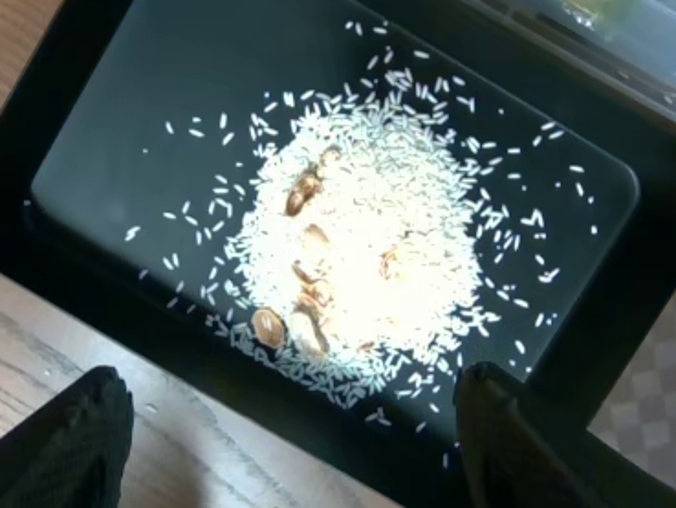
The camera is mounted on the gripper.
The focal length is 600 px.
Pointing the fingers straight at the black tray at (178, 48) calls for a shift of 49 millimetres to the left and 9 millimetres up.
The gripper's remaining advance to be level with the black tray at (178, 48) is 201 millimetres.
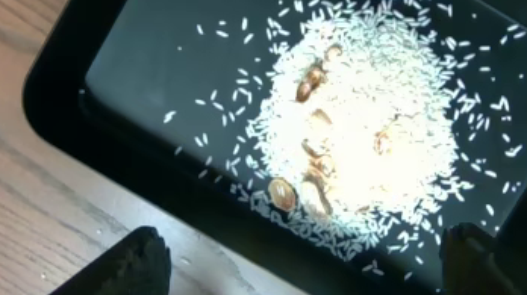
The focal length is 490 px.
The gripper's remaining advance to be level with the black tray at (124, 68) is 179 millimetres.
